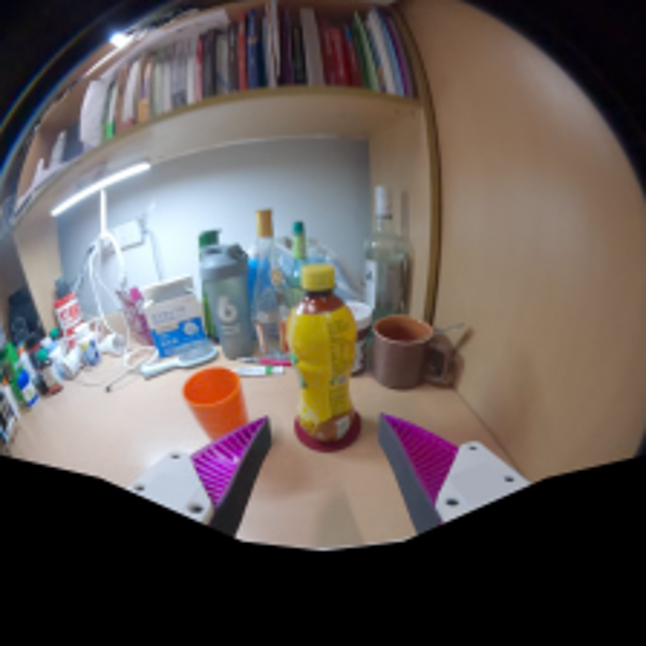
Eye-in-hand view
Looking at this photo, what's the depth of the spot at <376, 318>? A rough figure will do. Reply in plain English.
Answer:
Maybe 18 in.
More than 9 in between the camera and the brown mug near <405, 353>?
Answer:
yes
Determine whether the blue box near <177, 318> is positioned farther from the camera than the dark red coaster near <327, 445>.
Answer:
yes
